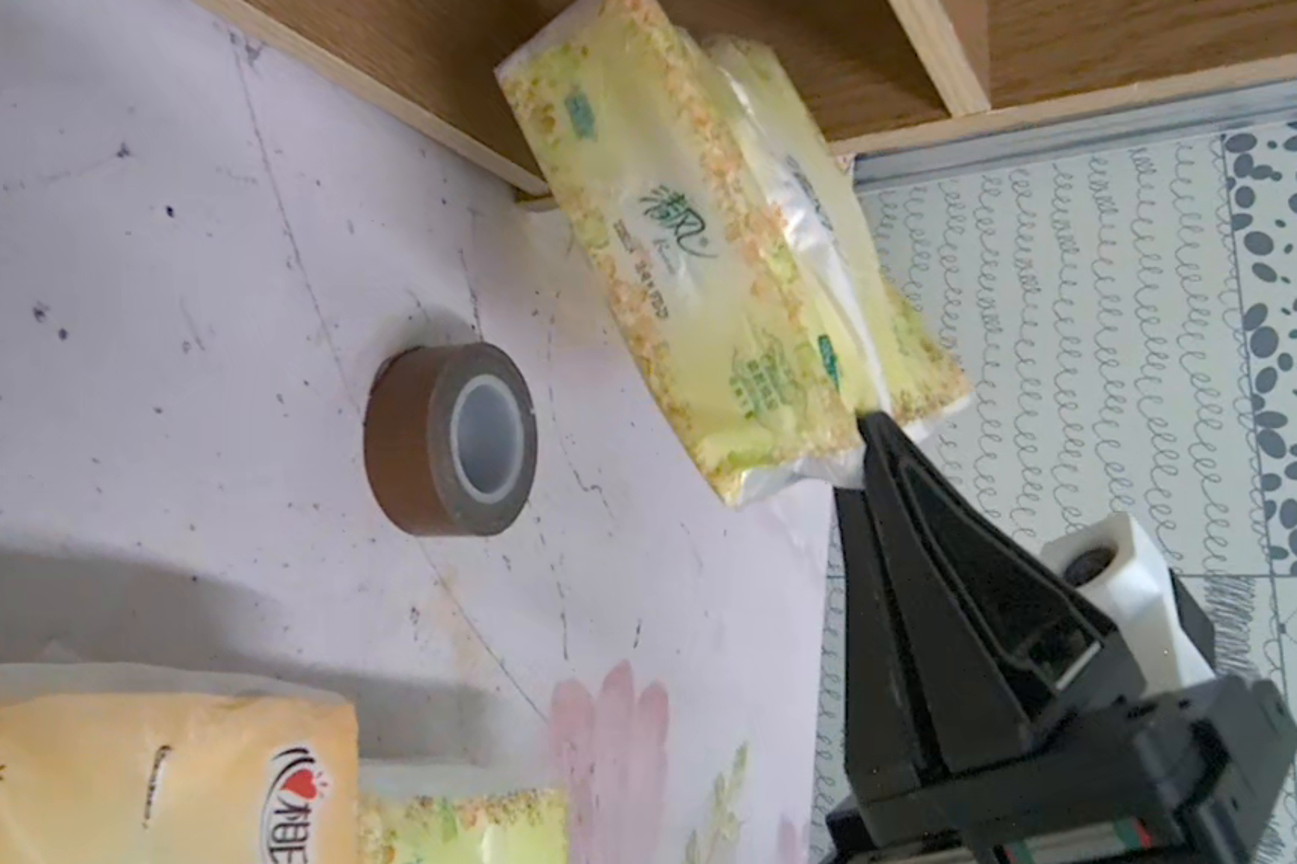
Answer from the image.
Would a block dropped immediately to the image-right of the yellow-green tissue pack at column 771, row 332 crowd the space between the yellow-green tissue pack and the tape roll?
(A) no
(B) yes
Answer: (A) no
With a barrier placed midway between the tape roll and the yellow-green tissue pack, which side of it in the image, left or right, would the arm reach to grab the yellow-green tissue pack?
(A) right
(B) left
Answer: (A) right
